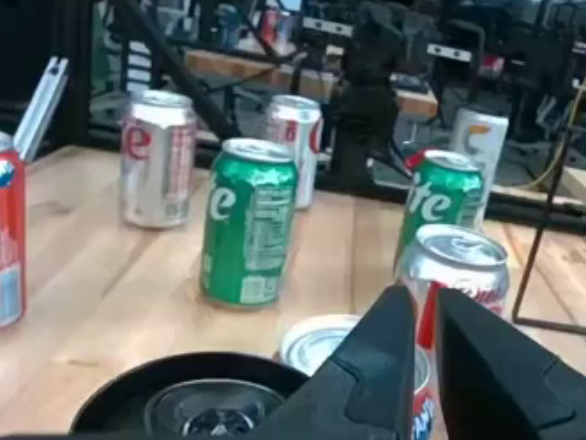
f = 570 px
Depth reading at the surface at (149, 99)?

About 54.9 centimeters

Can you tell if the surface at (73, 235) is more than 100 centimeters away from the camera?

Nope

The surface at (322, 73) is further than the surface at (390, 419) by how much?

About 181.8 centimeters

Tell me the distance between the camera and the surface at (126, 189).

About 56.9 centimeters

